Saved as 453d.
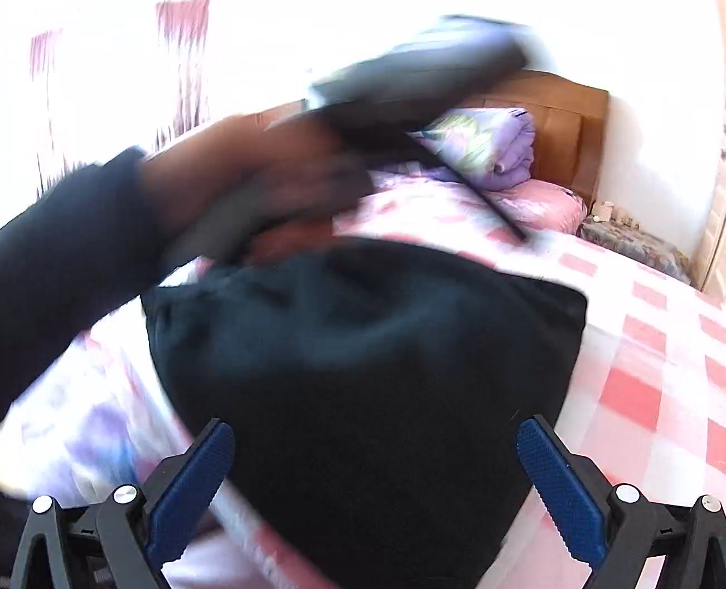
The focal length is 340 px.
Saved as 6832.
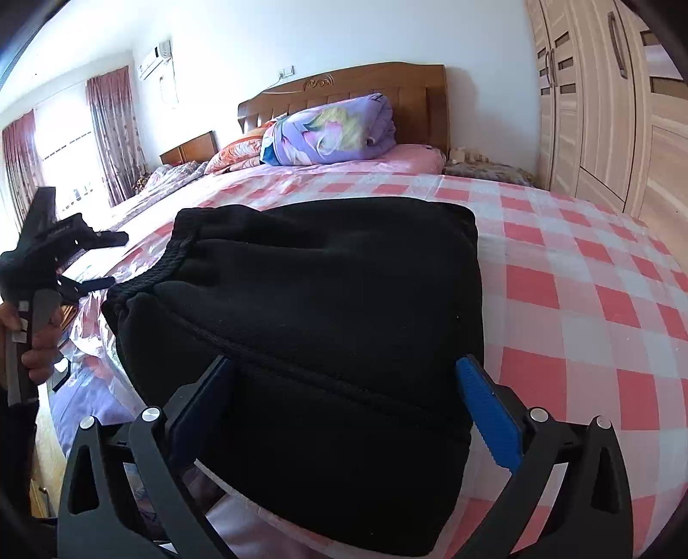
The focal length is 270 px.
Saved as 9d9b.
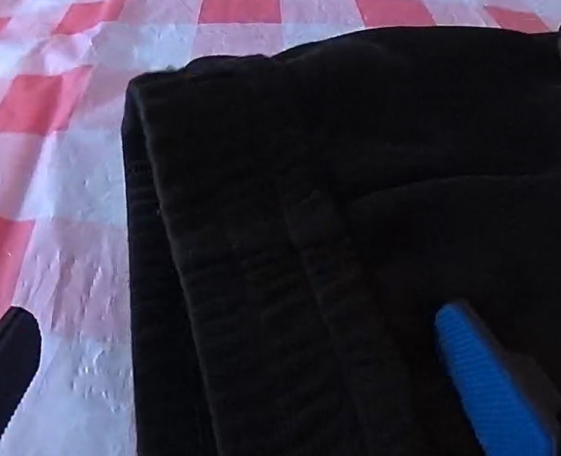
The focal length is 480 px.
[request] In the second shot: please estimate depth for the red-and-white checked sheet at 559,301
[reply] 7.5 inches
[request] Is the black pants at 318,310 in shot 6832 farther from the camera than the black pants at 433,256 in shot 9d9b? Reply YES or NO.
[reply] YES
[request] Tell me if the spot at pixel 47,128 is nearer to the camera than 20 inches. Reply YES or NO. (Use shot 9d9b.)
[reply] YES
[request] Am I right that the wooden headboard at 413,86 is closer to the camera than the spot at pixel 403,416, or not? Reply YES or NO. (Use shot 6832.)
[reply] NO
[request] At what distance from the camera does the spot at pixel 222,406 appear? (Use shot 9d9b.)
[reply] 3.9 inches
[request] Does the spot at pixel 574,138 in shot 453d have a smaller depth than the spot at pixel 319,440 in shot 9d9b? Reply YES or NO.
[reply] NO
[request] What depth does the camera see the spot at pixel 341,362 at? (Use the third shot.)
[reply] 4.1 inches
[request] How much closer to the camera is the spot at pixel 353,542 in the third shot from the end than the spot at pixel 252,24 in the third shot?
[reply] 7.3 inches
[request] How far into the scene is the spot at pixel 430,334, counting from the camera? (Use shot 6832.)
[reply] 5.2 inches
